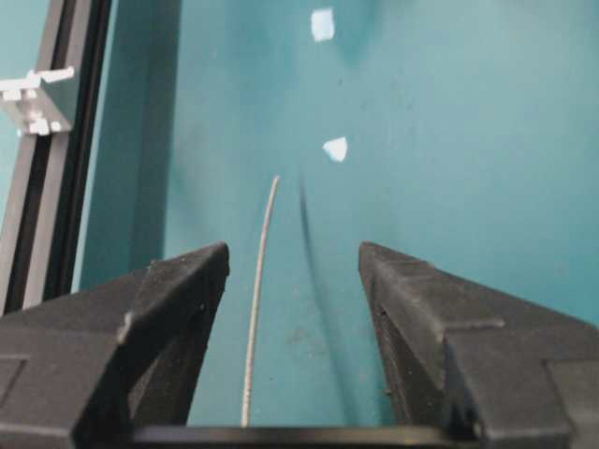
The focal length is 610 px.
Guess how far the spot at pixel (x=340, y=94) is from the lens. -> 274 mm.
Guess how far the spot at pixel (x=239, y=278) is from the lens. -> 239 mm.
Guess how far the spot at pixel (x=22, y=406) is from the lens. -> 68 mm.
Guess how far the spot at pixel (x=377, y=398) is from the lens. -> 214 mm.
